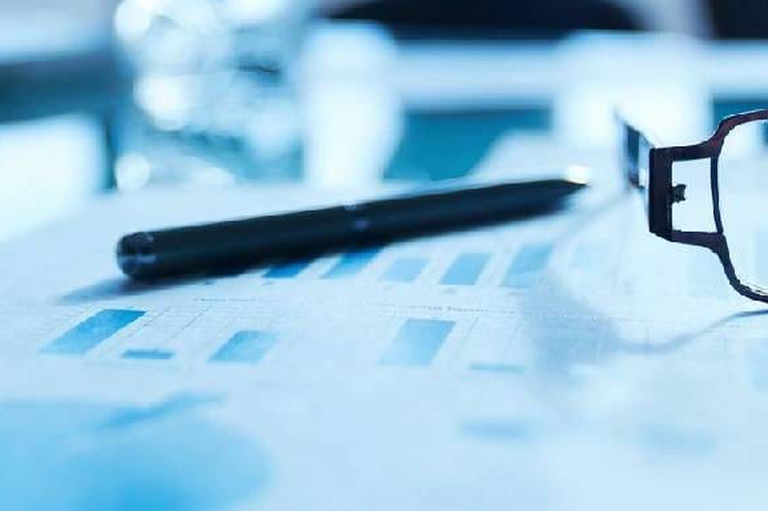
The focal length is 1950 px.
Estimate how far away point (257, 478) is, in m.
0.361
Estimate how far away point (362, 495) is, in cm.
35.6
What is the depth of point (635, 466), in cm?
36.4
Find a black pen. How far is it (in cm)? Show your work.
Location: (342, 226)
Endpoints: (119, 261), (584, 186)
Span in the image = √((584 − 119)² + (261 − 186)²) = 471 px
Actual span ≈ 11.4 cm
Distance from the camera = focal length × actual span / span in the image = 1950 × 11.4 / 471 = 47.2 cm
